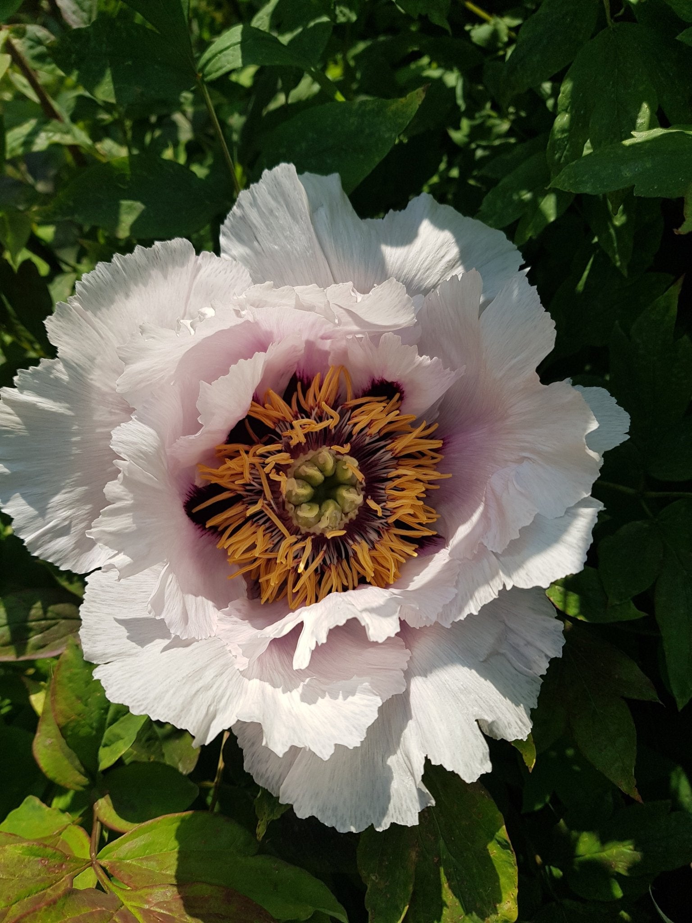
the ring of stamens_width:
7 centimeters
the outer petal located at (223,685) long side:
8 centimeters
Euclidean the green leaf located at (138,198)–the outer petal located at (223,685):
16 centimeters
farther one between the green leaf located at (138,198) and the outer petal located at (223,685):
the green leaf
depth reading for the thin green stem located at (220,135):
37 centimeters
